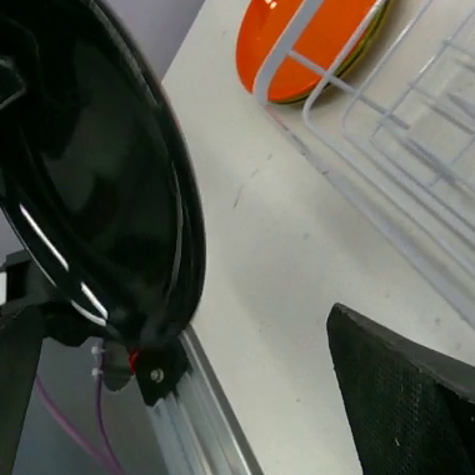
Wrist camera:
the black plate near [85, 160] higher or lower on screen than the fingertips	higher
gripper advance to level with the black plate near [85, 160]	72 millimetres
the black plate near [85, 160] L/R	left
